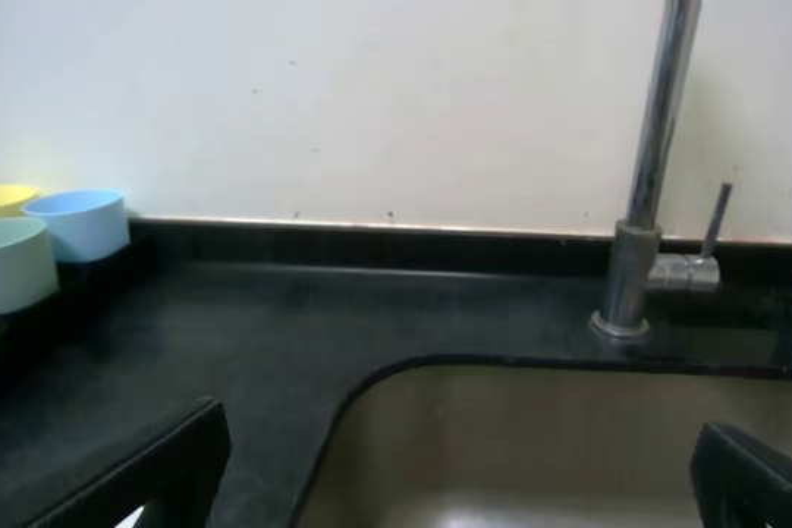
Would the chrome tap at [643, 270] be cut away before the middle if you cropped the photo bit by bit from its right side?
yes
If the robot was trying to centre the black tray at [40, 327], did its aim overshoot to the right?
yes
